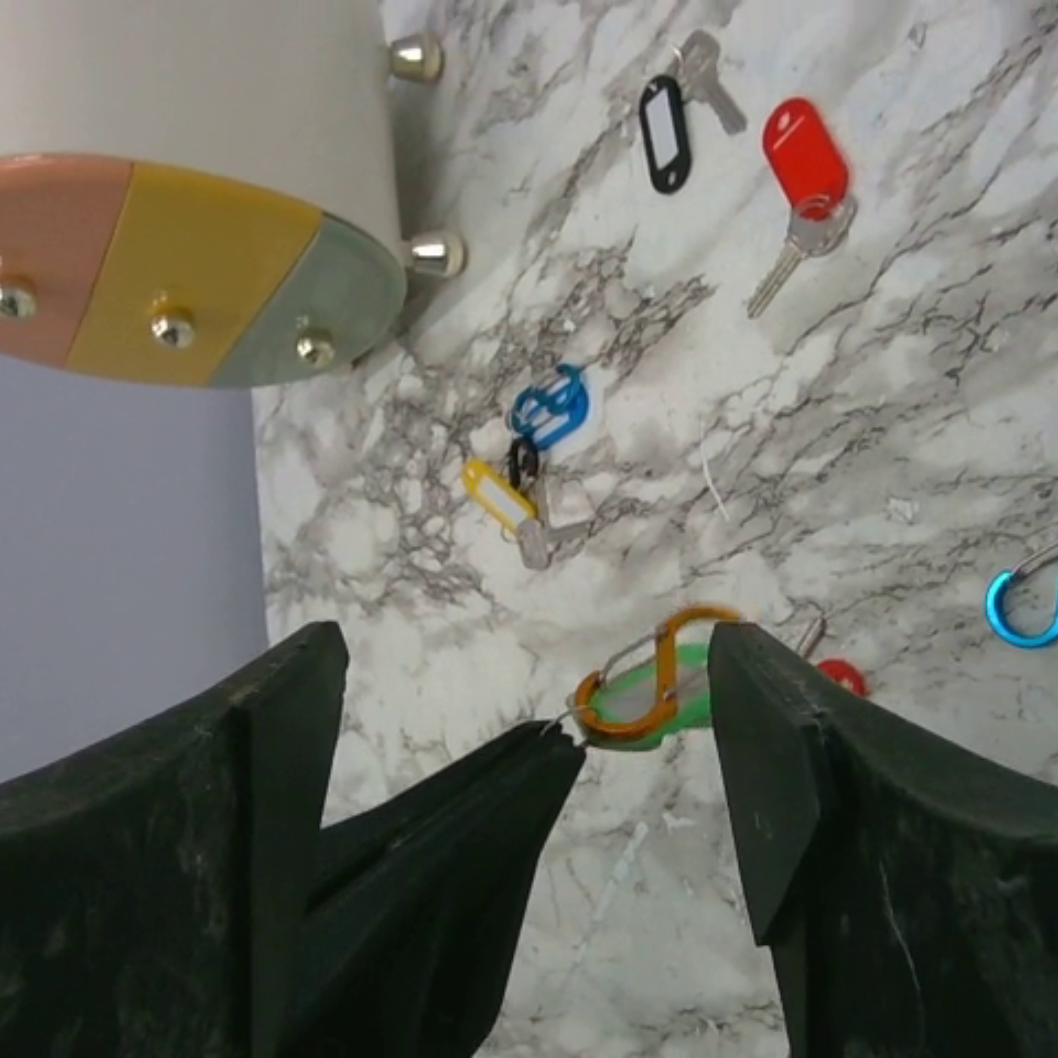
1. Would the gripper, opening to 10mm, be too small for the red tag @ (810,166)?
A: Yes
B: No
A
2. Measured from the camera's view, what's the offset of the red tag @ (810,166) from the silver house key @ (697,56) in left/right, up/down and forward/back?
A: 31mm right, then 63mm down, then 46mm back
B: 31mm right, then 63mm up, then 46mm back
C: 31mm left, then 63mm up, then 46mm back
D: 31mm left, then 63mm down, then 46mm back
A
